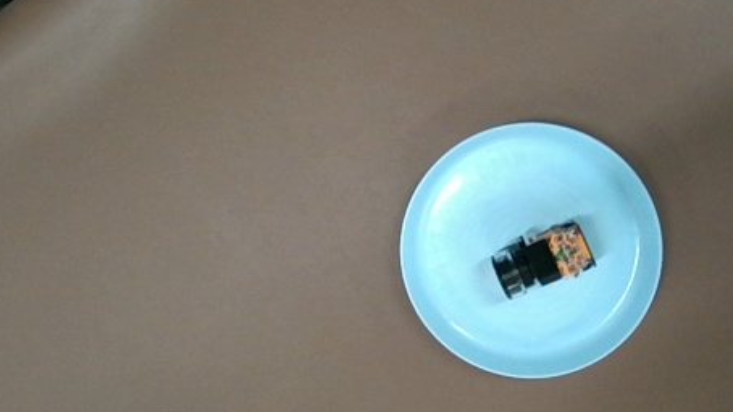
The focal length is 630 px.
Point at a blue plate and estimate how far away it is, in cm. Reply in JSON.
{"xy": [517, 178], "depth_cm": 45.4}
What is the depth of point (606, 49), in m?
0.44
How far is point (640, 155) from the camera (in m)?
0.45
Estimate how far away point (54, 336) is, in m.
0.54
